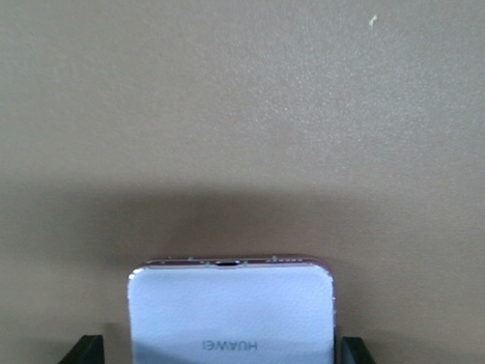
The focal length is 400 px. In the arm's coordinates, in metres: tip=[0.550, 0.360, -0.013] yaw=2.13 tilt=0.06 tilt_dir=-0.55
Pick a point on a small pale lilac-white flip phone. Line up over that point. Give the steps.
Small pale lilac-white flip phone: pixel (235, 351)
Going straight down, the gripper lands at: (222, 346)
Offset right in the picture ≈ 0.007 m
Offset up in the picture ≈ 0.010 m
Picture right, in the arm's axes = (cos(yaw), sin(yaw)) = (cos(2.13), sin(2.13)) = (-0.531, 0.848)
Picture up, in the arm's axes = (-sin(yaw), cos(yaw)) = (-0.848, -0.531)
Move = offset right * picture right + offset up * picture up = 0.007 * (-0.531, 0.848) + 0.010 * (-0.848, -0.531) = (-0.012, 0.001) m
Target = tip + move = (0.550, 0.360) + (-0.012, 0.001) = (0.538, 0.361) m
Length of the move = sqrt((-0.012)^2 + 0.001^2) = 0.012 m
Lined up before moving (within 0.02 m)? 0.012 < 0.02, so yes
